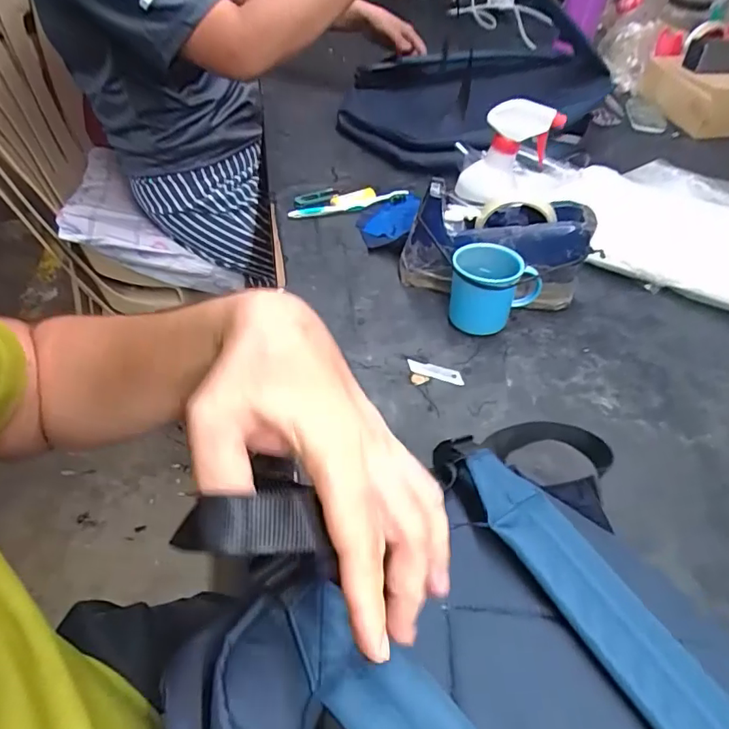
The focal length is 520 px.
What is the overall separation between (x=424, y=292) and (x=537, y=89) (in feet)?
1.799

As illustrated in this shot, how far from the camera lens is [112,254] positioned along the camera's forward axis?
90.8cm

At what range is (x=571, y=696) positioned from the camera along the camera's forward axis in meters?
0.315

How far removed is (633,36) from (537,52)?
265 millimetres

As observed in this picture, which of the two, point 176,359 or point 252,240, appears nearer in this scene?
point 176,359

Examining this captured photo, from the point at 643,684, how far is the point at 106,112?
98.6 centimetres

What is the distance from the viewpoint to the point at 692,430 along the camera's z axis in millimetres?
528

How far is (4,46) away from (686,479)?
1293 mm

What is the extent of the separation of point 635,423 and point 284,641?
0.410 metres

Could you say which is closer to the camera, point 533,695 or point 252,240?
point 533,695

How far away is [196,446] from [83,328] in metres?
0.191

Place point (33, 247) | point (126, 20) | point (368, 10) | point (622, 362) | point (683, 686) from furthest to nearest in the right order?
point (33, 247)
point (368, 10)
point (126, 20)
point (622, 362)
point (683, 686)

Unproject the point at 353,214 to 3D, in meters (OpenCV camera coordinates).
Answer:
(-0.016, -0.215, 0.749)

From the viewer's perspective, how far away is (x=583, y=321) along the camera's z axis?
0.629 m

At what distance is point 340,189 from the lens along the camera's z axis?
0.814 metres

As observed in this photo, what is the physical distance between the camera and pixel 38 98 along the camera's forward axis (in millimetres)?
1046

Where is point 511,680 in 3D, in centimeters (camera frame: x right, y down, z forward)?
(9.1, 19.6, 32.3)

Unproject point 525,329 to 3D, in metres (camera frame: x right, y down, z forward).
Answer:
(0.189, -0.041, 0.613)

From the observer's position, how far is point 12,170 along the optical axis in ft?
2.927

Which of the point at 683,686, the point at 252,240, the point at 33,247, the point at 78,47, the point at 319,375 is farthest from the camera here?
the point at 33,247

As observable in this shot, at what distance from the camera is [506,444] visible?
45.0 centimetres

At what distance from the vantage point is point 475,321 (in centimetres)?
58.5

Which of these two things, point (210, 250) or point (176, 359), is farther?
point (210, 250)
